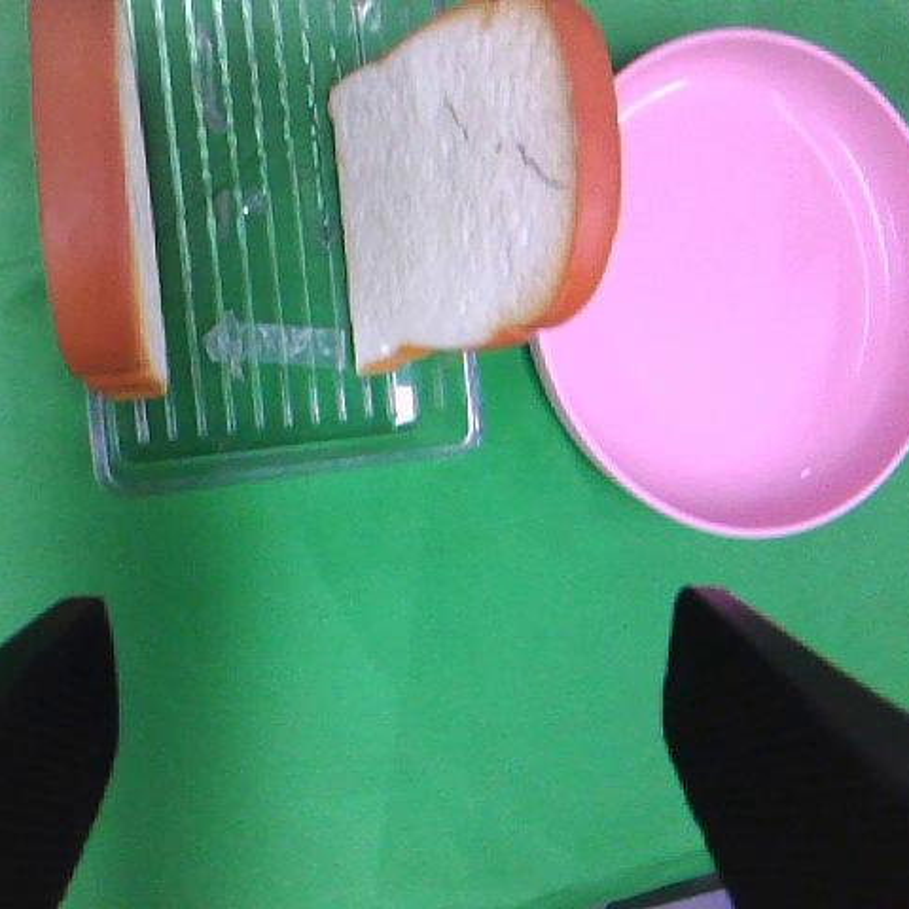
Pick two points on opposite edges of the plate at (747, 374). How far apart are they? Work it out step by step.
Physical span ≈ 20.7 cm
Edges: (688, 522), (832, 55)
Span in pixels = √((832 − 688)² + (522 − 55)²) = 489 px
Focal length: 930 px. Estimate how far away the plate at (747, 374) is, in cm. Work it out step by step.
Depth = focal length × physical span ÷ span in pixels = 930 × 20.7 ÷ 489 = 39.4 cm
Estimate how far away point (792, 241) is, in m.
0.43
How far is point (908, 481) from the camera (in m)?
0.46
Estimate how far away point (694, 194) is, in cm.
41.2
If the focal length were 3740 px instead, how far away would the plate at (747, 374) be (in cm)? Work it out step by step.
Depth = focal length × physical span ÷ span in pixels = 3740 × 20.7 ÷ 489 = 158.3 cm
